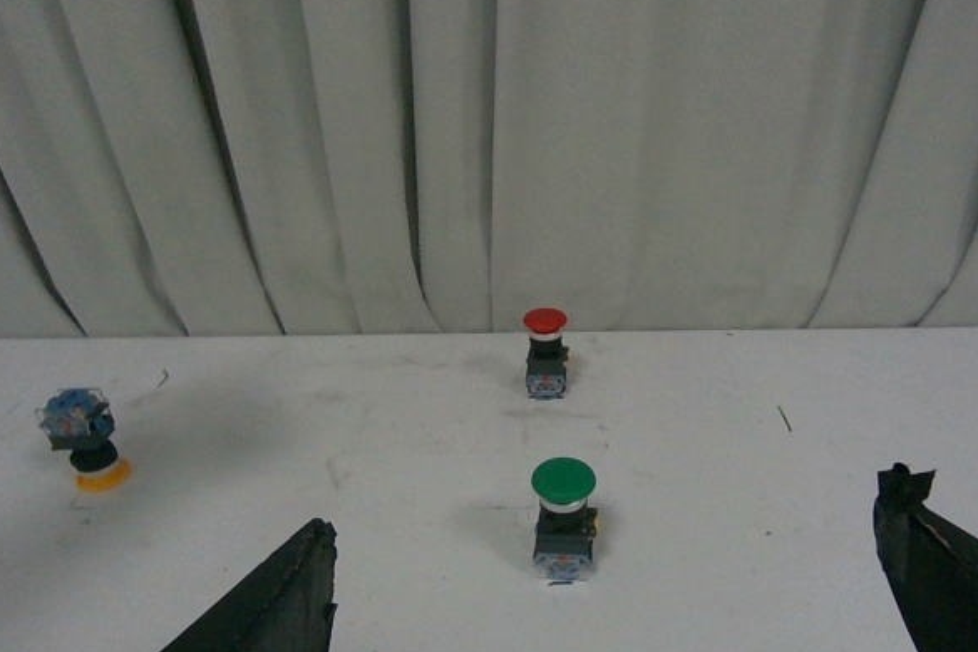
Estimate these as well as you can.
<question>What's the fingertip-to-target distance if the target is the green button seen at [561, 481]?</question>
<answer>The green button seen at [561, 481] is 29.4 centimeters away.</answer>
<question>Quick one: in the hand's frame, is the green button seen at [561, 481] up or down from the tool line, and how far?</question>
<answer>The up/down move of the end effector in its own frame that lines it up with the green button seen at [561, 481] is 18.2 centimeters down.</answer>
